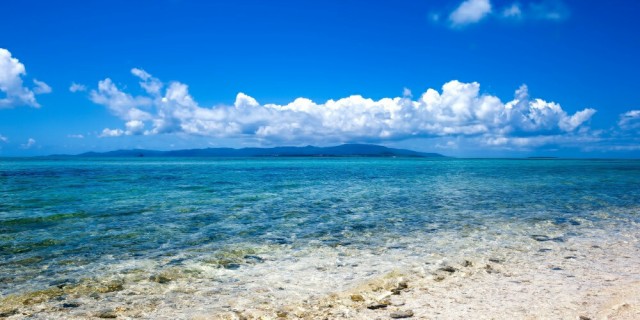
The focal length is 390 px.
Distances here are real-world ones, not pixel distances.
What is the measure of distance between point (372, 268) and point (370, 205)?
47.2ft

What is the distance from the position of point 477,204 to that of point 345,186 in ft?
57.8

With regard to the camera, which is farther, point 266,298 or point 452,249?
point 452,249

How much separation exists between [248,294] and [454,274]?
5.34 meters

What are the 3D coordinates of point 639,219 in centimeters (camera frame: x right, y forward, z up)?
(1610, 1941, -300)

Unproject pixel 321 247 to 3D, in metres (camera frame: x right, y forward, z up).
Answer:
(0.05, 13.43, -3.05)

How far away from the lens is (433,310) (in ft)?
24.9

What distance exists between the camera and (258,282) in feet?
31.9

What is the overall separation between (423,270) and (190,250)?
7.61m

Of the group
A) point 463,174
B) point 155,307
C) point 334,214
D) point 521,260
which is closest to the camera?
point 155,307

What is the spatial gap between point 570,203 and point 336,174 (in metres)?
46.5

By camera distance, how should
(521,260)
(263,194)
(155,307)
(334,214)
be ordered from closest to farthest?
(155,307)
(521,260)
(334,214)
(263,194)

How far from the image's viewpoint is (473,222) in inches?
726

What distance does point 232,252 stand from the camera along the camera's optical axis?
1275 centimetres

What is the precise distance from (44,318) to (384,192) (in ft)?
95.6

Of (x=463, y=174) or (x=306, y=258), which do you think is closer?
(x=306, y=258)

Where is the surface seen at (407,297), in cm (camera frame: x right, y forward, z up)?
(191, 841, -300)

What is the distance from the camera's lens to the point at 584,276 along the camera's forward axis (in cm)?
965

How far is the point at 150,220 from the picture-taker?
1892 cm

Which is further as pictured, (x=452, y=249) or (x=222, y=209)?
(x=222, y=209)

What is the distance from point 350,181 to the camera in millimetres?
50344

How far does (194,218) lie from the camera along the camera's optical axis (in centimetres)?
1961

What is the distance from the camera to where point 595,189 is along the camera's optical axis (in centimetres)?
3769
